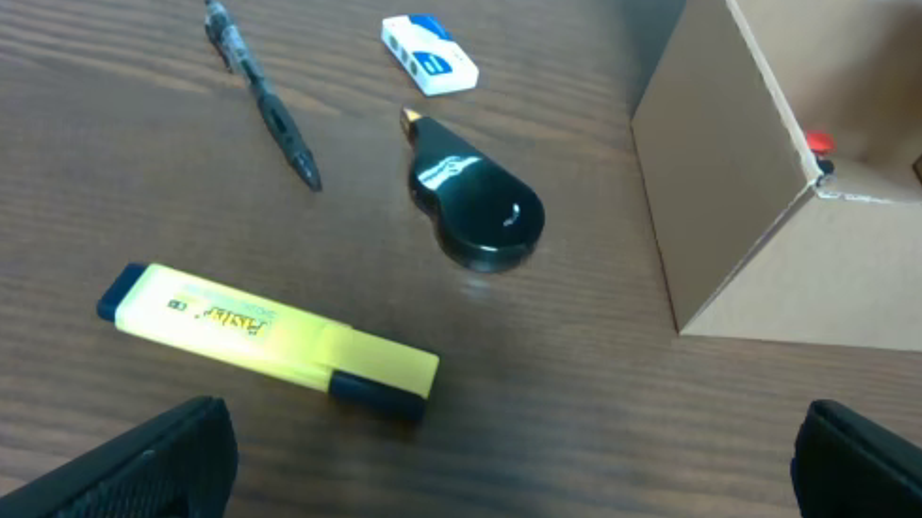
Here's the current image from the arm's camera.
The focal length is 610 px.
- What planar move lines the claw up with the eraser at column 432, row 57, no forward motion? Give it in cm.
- 4.1 cm to the left, 0.7 cm up
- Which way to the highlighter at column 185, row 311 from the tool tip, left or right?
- Left
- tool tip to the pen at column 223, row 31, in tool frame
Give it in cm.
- 14.5 cm to the left, 2.2 cm up, 24.6 cm forward
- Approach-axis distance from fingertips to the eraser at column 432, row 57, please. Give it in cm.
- About 25.2 cm
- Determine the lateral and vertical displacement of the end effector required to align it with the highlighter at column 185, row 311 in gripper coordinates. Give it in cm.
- 11.0 cm to the left, 4.7 cm down
